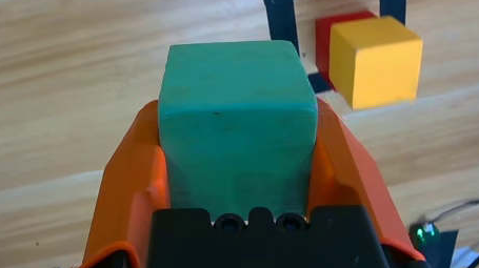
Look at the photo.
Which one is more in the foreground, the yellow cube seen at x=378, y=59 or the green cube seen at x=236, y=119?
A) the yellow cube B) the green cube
B) the green cube

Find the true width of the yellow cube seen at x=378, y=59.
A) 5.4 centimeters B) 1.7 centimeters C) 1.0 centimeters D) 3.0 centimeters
A) 5.4 centimeters

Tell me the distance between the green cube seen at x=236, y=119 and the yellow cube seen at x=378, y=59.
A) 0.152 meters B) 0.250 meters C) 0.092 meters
A) 0.152 meters

